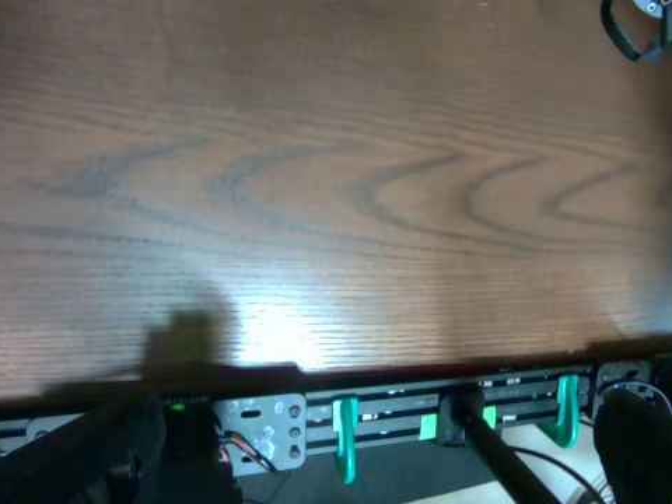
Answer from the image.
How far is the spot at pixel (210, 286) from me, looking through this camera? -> 37.8cm
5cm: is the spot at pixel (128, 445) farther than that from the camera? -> Yes
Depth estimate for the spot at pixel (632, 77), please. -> 41.9cm
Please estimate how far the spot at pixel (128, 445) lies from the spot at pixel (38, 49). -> 33.6cm
